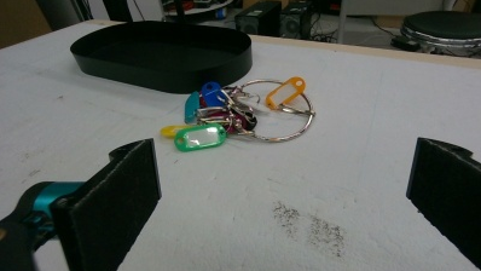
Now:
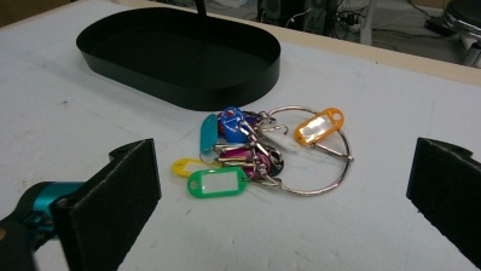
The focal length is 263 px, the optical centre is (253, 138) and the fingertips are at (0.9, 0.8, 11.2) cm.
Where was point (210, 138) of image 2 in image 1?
[193, 108]
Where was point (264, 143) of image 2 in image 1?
[239, 105]
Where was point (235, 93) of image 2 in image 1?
[214, 75]
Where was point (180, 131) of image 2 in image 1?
[167, 108]
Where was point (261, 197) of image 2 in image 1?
[238, 146]
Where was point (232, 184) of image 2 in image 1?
[213, 138]
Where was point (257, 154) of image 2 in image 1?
[233, 114]
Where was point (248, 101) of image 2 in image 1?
[226, 82]
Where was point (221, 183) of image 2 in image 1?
[203, 138]
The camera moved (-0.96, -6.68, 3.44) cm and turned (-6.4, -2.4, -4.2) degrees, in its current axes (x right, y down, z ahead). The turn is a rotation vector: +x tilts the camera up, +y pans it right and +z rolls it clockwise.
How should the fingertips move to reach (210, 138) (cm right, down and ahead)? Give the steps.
In image 1: (193, 108)
Lens distortion: small
Corrected for the turn = (193, 108) rotated by (6.4, 2.4, 4.2) degrees = (207, 74)
Shift in y = 74 - 138 = -64 px
Pixels from centre = 74 - 138 = -64 px
Depth = (focal length * move down - pixels from centre * move ahead) / shift = (263 * (-6.68) - (-64) * 3.44) / (-64) = (-1756.84 - (-220.16)) / (-64) = -1536.68 / (-64) = 24.0 cm
Right of the camera = (x - centre x) * depth / focal length = (210 - 253) * 24.0 / 263 = -3.9 cm
Down from the camera = (y - centre y) * depth / focal length = (138 - 138) * 24.0 / 263 = 0.0 cm
Offset = (right, down, depth) - fingertips = (-3.9, 0.0, 24.0) - (0.9, 0.8, 11.2) = (-4.8, -0.8, 12.8) cm
Would the fingertips close on that exact spot? no
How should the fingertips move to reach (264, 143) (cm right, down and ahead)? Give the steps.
In image 1: (239, 105)
Lens distortion: small
Corrected for the turn = (239, 105) rotated by (6.4, 2.4, 4.2) degrees = (253, 74)
Shift in y = 74 - 143 = -69 px
Pixels from centre = 74 - 138 = -64 px
Depth = (focal length * move down - pixels from centre * move ahead) / shift = (263 * (-6.68) - (-64) * 3.44) / (-69) = (-1756.84 - (-220.16)) / (-69) = -1536.68 / (-69) = 22.3 cm
Right of the camera = (x - centre x) * depth / focal length = (264 - 253) * 22.3 / 263 = 0.9 cm
Down from the camera = (y - centre y) * depth / focal length = (143 - 138) * 22.3 / 263 = 0.4 cm
Offset = (right, down, depth) - fingertips = (0.9, 0.4, 22.3) - (0.9, 0.8, 11.2) = (0.0, -0.4, 11.1) cm
Would the fingertips close on that exact spot? no
